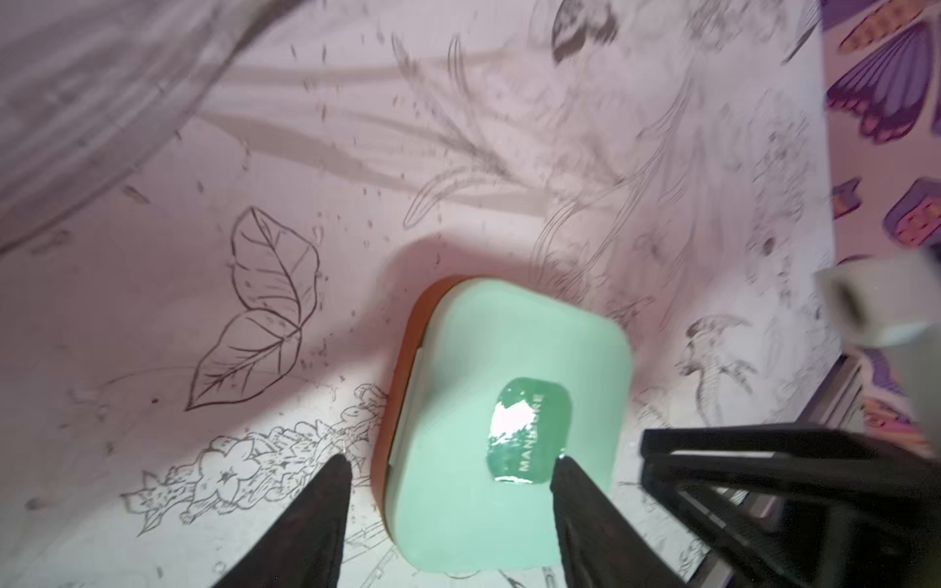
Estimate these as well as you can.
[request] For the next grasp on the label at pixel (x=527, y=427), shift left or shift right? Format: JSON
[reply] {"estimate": "right"}
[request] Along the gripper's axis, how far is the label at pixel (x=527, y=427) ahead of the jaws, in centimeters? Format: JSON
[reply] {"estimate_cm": 3.7}
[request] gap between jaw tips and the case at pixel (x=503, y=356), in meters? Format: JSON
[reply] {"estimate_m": 0.049}
